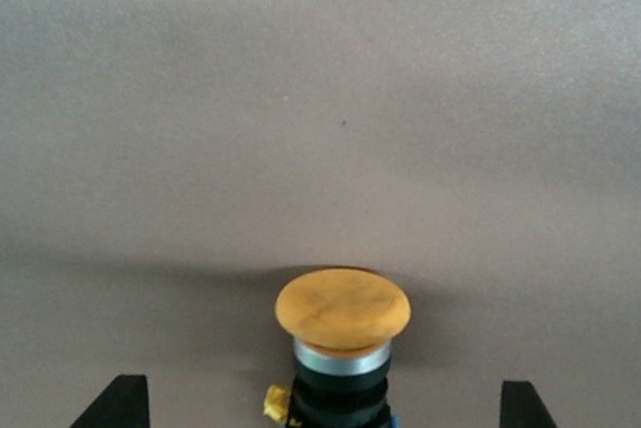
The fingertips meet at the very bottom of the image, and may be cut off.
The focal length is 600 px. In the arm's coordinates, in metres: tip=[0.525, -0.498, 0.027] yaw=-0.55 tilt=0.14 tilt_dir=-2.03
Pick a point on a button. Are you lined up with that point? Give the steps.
Button: pixel (339, 413)
Going straight down, the gripper lands at: (327, 396)
Error right in the image ≈ 0.003 m
Error up in the image ≈ -0.005 m
Image right, in the arm's axes = (cos(yaw), sin(yaw)) = (cos(-0.55), sin(-0.55)) = (0.853, -0.523)
Image up, in the arm's axes = (-sin(yaw), cos(yaw)) = (0.523, 0.853)
Move = error right * image right + error up * image up = 0.003 * (0.853, -0.523) + (-0.005) * (0.523, 0.853) = (0.000, -0.006) m
Goal = tip + move = (0.525, -0.498) + (0.000, -0.006) = (0.525, -0.504) m
Distance to move = sqrt(0.000^2 + (-0.006)^2) = 0.006 m
Lined up (within 0.02 m)? 0.006 < 0.02, so yes
